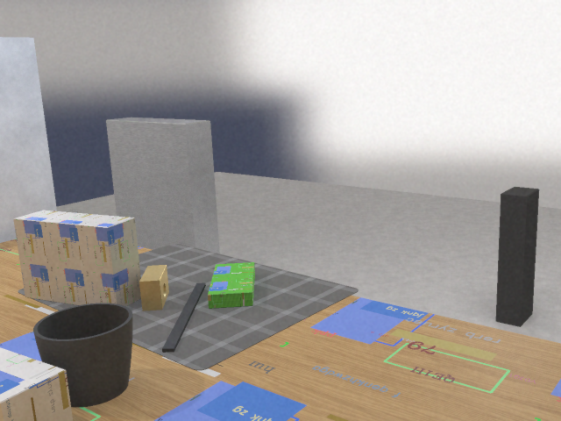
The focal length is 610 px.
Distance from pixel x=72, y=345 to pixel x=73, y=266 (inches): 11.2 inches
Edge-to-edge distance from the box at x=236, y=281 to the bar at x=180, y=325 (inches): 0.5 inches
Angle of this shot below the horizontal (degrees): 13°
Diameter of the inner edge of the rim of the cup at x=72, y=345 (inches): 3.3 inches
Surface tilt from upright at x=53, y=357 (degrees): 7°
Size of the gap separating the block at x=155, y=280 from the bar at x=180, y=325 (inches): 1.2 inches
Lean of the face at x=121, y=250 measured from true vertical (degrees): 0°
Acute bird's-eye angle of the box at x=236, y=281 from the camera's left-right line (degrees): 89°
